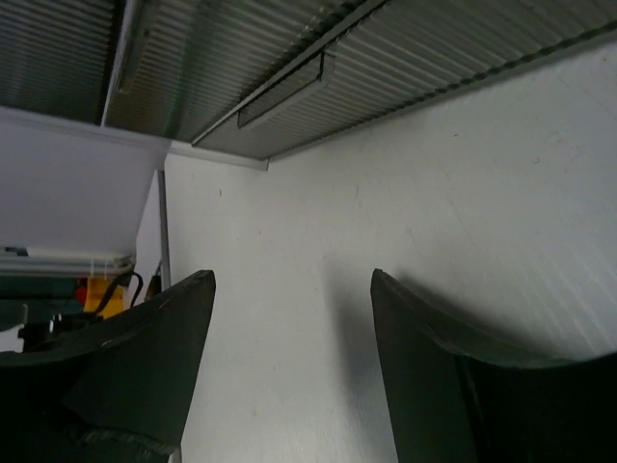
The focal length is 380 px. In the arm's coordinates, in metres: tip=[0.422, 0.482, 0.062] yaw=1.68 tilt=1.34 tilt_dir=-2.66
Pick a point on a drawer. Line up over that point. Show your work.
Drawer: at (405, 58)
Going straight down, the gripper lands at: (367, 286)
Gap right in the picture ~ 0.060 m
Gap up in the picture ~ 0.063 m
Picture right, in the arm's axes = (cos(yaw), sin(yaw)) = (cos(1.68), sin(1.68)) = (-0.109, 0.994)
Picture up, in the arm's axes = (-sin(yaw), cos(yaw)) = (-0.994, -0.109)
Move = gap right * picture right + gap up * picture up = 0.060 * (-0.109, 0.994) + 0.063 * (-0.994, -0.109) = (-0.069, 0.053) m
Target = tip + move = (0.422, 0.482) + (-0.069, 0.053) = (0.353, 0.535) m
Distance to move = sqrt((-0.069)**2 + 0.053**2) = 0.087 m
Lined up before moving (within 0.02 m)? 0.087 >= 0.02, so no
